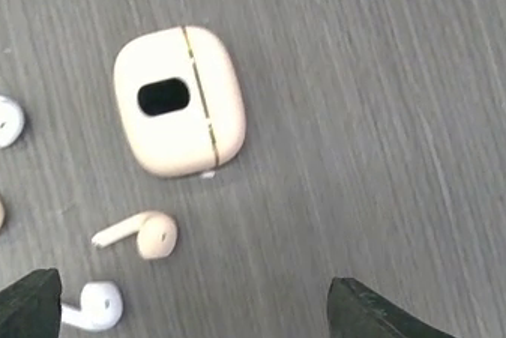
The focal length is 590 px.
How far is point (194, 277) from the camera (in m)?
0.228
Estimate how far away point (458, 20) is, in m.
0.240
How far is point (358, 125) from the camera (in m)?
0.235
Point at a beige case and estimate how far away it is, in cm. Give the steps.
Location: (180, 102)
Opposite edges: (162, 30), (198, 172)
Apparent span = √((198 - 162)² + (172 - 30)²) = 146 px
Physical span ≈ 5.3 cm
Depth = focal length × physical span / apparent span = 590 × 5.3 / 146 = 21.4 cm
